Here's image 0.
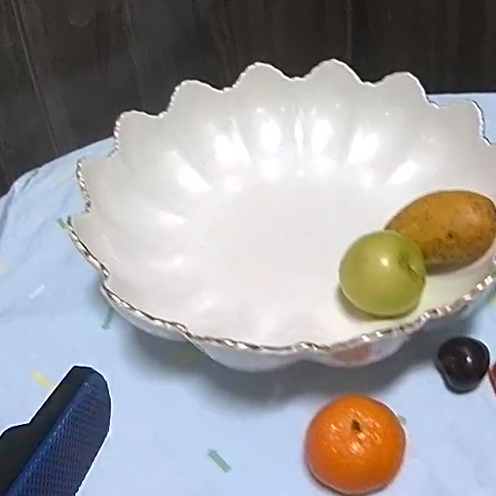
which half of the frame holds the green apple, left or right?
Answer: right
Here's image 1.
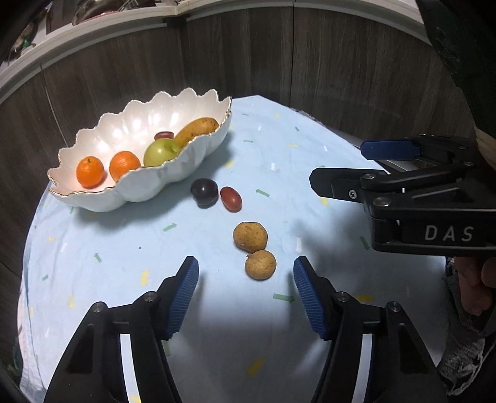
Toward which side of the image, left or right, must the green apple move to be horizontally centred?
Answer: right
